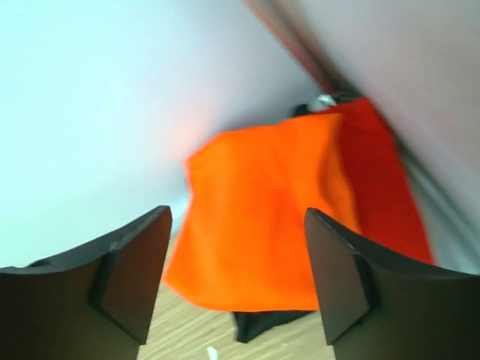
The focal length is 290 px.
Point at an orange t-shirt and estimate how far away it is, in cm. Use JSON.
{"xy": [262, 210], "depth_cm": 30.6}
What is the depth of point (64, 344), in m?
0.07
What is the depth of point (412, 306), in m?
0.06
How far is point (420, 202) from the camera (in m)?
0.29
